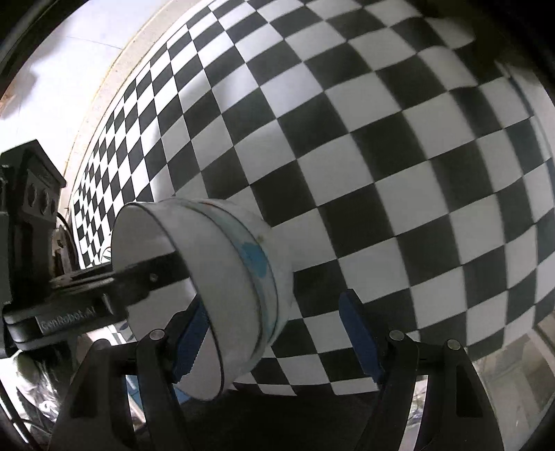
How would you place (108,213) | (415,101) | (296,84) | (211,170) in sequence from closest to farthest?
(415,101), (296,84), (211,170), (108,213)

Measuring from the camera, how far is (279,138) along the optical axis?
5.27 inches

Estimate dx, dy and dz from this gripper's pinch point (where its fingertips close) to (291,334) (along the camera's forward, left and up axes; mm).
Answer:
(27, -10, -42)

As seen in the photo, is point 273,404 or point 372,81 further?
point 273,404

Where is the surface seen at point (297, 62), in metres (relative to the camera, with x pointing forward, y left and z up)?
(0.117, -0.015, 0.127)

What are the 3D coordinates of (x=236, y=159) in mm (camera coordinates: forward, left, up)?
(151, 31, 58)

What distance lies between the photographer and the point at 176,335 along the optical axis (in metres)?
0.073

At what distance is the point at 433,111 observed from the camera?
88mm

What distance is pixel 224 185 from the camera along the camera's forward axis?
16.0cm

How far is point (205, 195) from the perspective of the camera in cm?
16.9

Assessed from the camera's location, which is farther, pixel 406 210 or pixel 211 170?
pixel 211 170

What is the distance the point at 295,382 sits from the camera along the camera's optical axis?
0.539ft

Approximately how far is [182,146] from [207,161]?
40mm

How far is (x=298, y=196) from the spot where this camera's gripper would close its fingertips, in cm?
6.4

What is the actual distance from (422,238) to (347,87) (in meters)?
0.106

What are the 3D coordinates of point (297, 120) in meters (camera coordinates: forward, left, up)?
(0.127, -0.013, 0.077)

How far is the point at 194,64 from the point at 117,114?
0.614 feet

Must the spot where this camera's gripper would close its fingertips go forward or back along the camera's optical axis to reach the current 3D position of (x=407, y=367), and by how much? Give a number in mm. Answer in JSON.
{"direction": "back", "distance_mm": 78}

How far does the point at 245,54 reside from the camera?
0.431 ft

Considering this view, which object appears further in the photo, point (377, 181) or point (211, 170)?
point (211, 170)

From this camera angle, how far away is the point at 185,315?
0.287ft

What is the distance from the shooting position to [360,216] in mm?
122

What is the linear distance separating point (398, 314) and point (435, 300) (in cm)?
2.8

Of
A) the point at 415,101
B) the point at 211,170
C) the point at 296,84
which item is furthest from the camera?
the point at 211,170

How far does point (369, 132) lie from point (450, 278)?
10.6 cm

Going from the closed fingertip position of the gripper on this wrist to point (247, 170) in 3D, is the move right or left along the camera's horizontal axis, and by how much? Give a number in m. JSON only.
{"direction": "left", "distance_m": 0.023}

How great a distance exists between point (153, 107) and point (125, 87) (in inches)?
5.15
